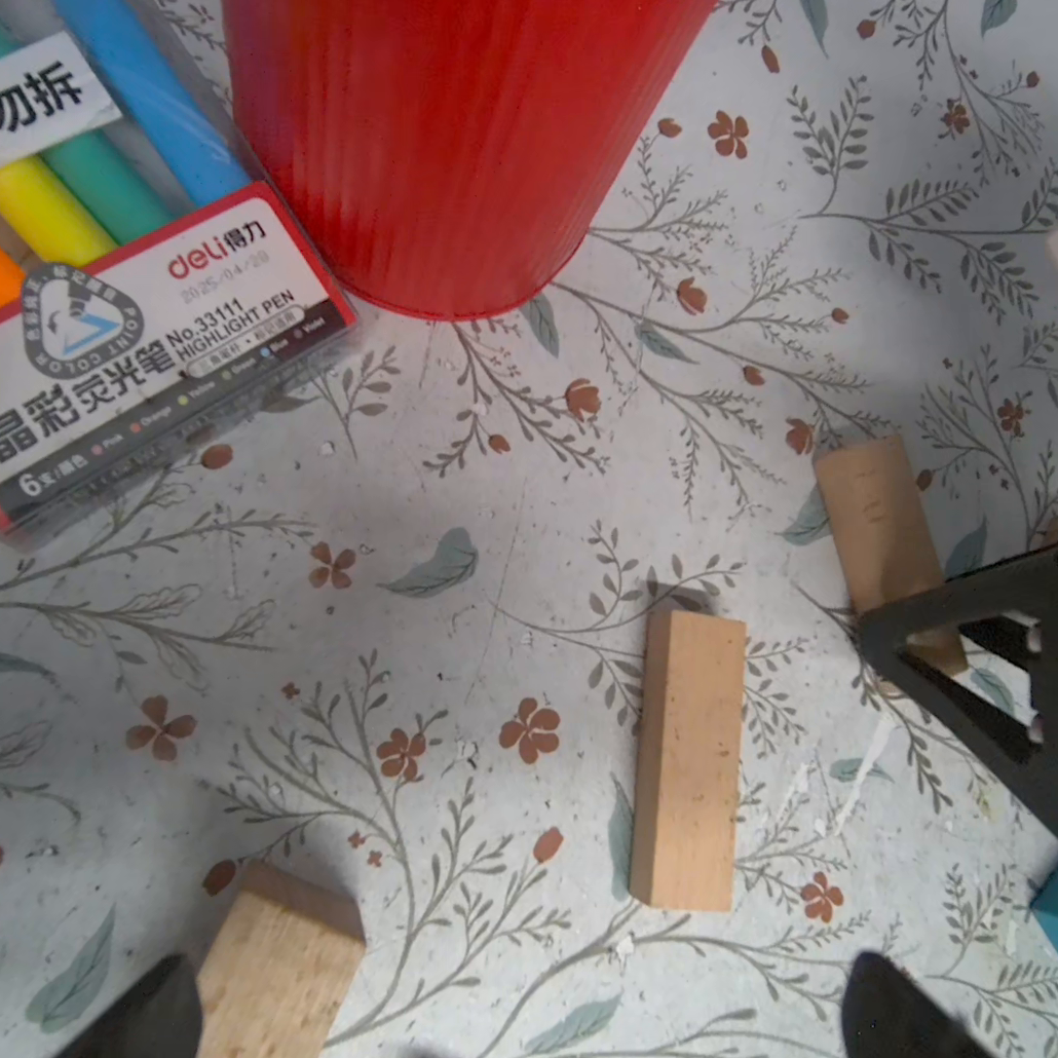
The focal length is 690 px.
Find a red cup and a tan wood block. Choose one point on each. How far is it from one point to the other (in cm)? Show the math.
Red cup: at (440, 109), depth ≈ 13.0 cm
Tan wood block: at (693, 666), depth ≈ 19.3 cm
Difference across the image ≈ 12.1 cm
Depth difference = 19.3 - 13.0 = 6.3 cm
Straight-line distance = √(difference across the image² + depth difference²) = √(12.1² + 6.3²) = 13.6 cm
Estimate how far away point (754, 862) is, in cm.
20.7
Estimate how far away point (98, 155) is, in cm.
16.3
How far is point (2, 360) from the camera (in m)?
0.15
